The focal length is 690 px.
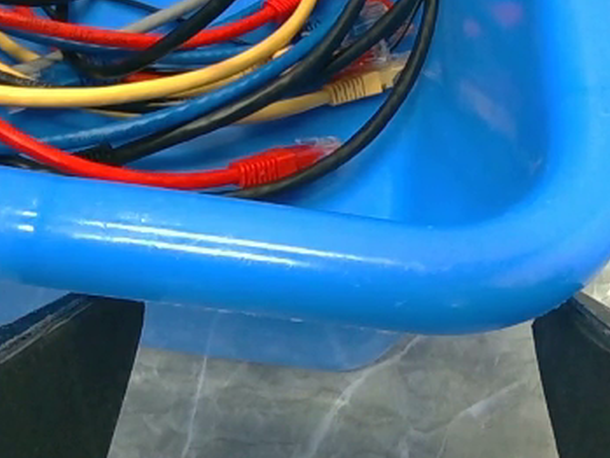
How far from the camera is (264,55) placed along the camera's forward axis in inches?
10.00

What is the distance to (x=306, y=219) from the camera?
117 millimetres

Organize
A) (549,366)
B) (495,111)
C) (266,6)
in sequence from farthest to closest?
(266,6) → (495,111) → (549,366)

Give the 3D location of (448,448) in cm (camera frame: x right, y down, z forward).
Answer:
(4.6, 6.9, 21.5)

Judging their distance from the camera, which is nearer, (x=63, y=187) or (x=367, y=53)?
(x=63, y=187)

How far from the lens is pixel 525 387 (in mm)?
226

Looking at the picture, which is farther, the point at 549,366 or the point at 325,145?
the point at 325,145

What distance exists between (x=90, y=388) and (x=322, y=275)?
4.9 cm

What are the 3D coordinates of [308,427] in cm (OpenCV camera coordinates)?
(0.1, 6.3, 21.8)

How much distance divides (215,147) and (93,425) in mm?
154

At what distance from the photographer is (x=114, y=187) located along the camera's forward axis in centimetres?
12.0

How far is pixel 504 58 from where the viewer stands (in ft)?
0.581

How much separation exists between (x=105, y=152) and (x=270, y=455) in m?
0.114

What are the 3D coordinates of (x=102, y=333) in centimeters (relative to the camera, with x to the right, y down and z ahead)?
(-3.8, 1.9, 13.3)

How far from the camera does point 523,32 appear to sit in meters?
0.160

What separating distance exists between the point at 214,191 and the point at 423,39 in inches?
4.08

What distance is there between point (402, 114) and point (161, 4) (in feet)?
0.399

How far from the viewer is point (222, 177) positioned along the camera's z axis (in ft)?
0.793

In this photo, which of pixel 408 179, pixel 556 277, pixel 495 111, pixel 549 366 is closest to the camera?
pixel 556 277

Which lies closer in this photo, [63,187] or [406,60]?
[63,187]

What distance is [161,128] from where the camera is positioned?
9.46 inches

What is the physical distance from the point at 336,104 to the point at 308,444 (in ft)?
0.434

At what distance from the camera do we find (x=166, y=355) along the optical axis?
9.03 inches
